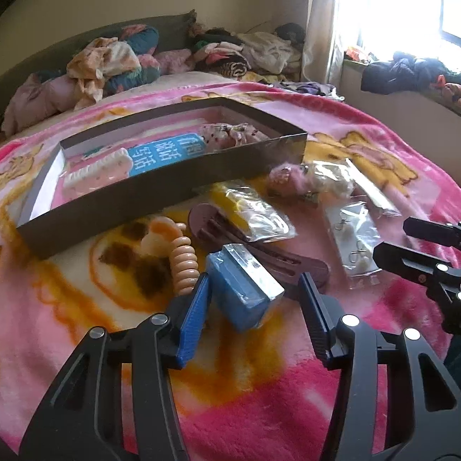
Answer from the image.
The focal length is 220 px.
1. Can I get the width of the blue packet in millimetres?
I'd estimate 43 millimetres.
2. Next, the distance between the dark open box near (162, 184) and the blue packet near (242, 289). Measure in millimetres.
About 109 millimetres apart.
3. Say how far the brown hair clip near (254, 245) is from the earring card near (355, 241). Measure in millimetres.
Roughly 77 millimetres.
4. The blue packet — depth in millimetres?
104 millimetres.
